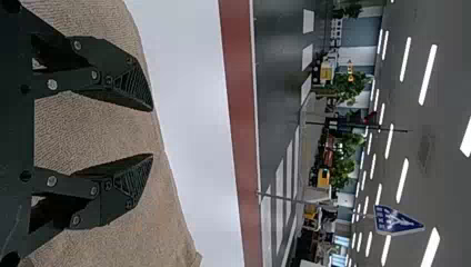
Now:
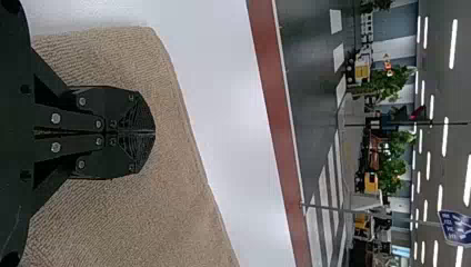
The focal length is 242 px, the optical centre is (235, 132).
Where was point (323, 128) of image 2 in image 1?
[286, 123]
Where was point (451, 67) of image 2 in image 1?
[401, 80]
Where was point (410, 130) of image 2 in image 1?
[362, 133]
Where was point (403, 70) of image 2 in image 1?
[362, 77]
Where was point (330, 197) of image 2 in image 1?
[285, 188]
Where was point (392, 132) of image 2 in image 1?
[347, 134]
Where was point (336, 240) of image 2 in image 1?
[286, 229]
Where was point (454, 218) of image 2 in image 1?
[385, 211]
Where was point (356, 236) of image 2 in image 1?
[304, 226]
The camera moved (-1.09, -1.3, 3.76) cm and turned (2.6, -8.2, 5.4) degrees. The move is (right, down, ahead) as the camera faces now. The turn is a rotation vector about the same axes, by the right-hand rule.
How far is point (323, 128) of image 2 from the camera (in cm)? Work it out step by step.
In image 1: (286, 123)
Lens distortion: small
With the camera's turn undone = (286, 123) rotated by (-2.6, 8.2, -5.4) degrees = (323, 127)
Shift in y = 127 - 128 = -1 px, too small to triangulate
Estimated depth: about 483.3 cm
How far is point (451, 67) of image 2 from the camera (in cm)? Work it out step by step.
In image 1: (401, 80)
Lens distortion: small
With the camera's turn undone = (401, 80) rotated by (-2.6, 8.2, -5.4) degrees = (449, 67)
Shift in x = 449 - 451 = -2 px, too small to triangulate
Estimated depth: about 654.5 cm
